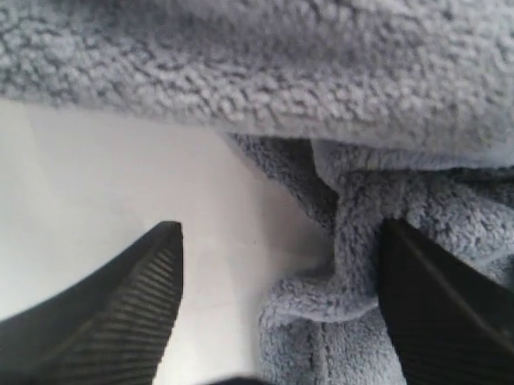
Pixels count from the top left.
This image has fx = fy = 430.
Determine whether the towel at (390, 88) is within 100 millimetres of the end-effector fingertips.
Yep
